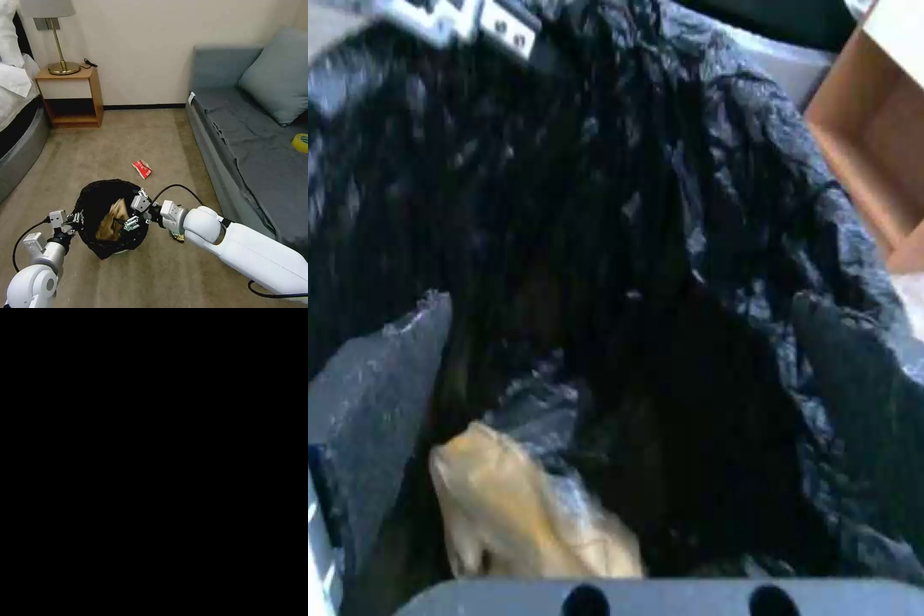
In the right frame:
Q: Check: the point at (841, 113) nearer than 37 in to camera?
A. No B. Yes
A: A. No
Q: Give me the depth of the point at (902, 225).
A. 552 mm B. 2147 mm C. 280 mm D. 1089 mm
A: D. 1089 mm
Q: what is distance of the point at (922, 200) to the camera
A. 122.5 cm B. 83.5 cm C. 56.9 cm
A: A. 122.5 cm
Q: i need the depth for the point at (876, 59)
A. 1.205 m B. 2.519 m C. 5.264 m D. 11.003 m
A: A. 1.205 m
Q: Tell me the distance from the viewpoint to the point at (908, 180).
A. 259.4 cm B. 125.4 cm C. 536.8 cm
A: B. 125.4 cm
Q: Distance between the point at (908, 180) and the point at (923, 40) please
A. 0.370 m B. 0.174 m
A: A. 0.370 m
